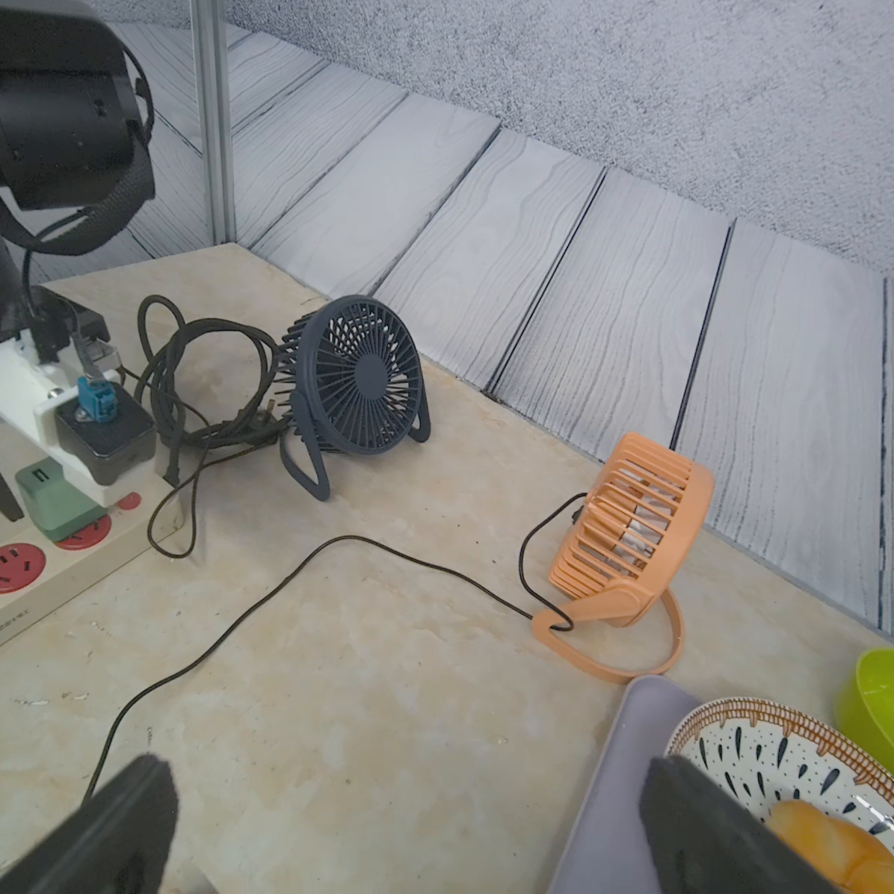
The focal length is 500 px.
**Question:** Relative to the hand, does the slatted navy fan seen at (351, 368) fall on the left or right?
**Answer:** left

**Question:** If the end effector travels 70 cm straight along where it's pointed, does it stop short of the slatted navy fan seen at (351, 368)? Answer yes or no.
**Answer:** no

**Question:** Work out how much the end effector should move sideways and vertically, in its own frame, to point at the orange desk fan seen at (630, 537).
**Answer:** right: 14.1 cm, then down: 9.3 cm

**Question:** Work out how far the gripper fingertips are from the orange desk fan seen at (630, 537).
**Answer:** 27.5 cm

